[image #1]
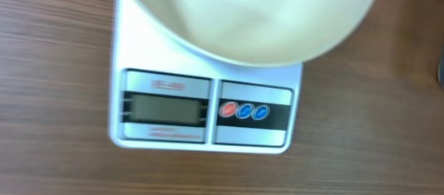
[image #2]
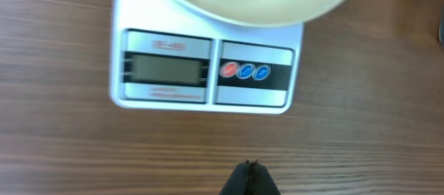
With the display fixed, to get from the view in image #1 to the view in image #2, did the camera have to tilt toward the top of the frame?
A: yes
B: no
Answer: B
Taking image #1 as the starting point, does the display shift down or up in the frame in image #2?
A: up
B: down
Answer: A
